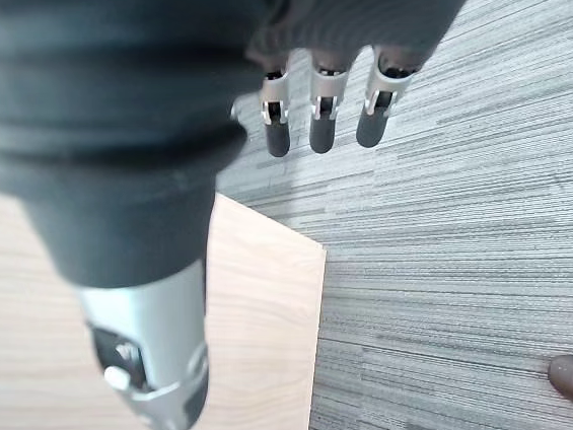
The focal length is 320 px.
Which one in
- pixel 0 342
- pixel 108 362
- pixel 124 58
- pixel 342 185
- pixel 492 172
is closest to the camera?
pixel 124 58

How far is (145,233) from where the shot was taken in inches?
2.39

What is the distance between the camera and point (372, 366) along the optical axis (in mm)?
633

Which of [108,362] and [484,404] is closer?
[108,362]

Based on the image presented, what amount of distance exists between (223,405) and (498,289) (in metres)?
0.493

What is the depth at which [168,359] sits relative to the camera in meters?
0.077

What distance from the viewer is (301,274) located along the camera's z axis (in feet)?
2.261

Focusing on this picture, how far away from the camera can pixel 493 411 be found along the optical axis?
0.505 meters

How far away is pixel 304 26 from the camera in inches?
2.89

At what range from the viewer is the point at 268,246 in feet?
2.006

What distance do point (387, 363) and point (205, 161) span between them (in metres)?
0.664

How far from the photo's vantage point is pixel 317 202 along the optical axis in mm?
883

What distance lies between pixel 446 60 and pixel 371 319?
62.6 centimetres

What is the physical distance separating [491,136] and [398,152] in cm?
18.0

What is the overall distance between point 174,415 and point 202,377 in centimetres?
1.3

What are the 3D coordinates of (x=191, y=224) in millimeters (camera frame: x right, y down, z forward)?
(-21, 2, 67)

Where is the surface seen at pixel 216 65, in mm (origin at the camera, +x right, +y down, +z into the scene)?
(-12, -26, 56)

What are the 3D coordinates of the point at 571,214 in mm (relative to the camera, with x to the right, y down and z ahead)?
(455, 1, 552)

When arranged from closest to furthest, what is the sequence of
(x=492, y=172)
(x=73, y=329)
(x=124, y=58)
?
1. (x=124, y=58)
2. (x=73, y=329)
3. (x=492, y=172)

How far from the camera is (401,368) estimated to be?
0.603m

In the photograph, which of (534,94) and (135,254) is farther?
(534,94)

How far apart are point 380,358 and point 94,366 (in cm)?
50.6

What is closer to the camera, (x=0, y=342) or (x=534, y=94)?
(x=0, y=342)
